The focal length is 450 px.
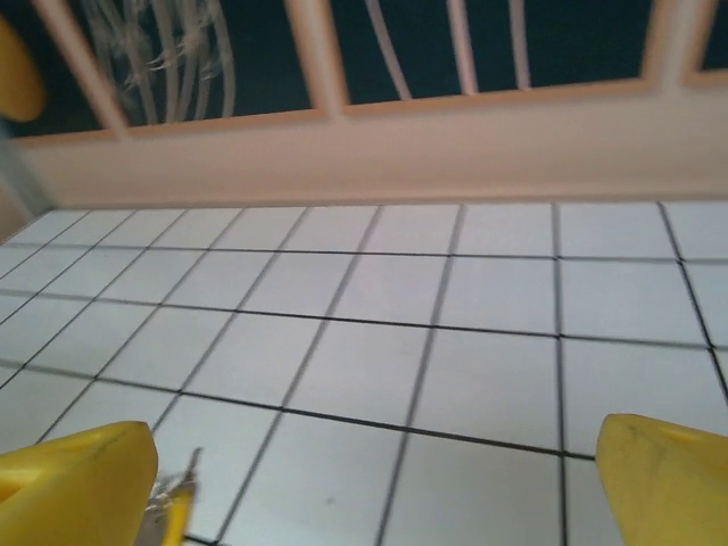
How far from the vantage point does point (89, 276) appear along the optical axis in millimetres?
563

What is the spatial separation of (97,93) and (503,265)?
60.9 cm

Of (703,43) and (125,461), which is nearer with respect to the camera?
(125,461)

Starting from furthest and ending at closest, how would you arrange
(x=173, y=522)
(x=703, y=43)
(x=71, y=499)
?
(x=703, y=43), (x=173, y=522), (x=71, y=499)

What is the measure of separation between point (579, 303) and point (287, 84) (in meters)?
0.41

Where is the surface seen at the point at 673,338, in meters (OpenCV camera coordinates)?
(0.228, 0.045, 0.327)

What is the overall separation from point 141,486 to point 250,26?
543 mm

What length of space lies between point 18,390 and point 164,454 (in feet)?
0.66

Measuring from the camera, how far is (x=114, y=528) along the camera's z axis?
3.18 inches

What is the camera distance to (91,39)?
0.58m

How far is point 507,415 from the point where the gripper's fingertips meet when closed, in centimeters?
24.0

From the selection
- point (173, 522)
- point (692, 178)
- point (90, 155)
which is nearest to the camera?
point (173, 522)

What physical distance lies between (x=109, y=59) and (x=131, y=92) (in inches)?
1.78

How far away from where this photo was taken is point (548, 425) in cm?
29.4

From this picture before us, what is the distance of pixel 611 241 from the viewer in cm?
42.3

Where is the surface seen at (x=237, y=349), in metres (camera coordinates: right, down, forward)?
(-0.115, 0.066, 0.408)

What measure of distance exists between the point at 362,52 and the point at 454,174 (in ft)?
0.58

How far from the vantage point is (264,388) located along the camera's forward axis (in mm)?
366

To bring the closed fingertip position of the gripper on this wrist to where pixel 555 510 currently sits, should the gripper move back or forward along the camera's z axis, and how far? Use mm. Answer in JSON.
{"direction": "forward", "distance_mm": 161}

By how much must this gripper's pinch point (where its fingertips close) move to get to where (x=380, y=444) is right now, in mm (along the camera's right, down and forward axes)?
(9, 80, 215)

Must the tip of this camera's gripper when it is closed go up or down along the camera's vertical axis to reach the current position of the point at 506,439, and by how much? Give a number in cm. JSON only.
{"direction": "down", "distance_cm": 7.1}

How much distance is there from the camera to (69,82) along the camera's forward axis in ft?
2.10

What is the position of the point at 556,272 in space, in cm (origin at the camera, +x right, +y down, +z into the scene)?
(17.5, -0.5, 40.6)

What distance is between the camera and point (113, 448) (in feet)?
0.27

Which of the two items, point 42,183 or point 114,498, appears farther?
point 42,183

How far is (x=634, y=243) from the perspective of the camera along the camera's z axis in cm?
41.4

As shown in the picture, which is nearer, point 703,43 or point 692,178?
point 703,43
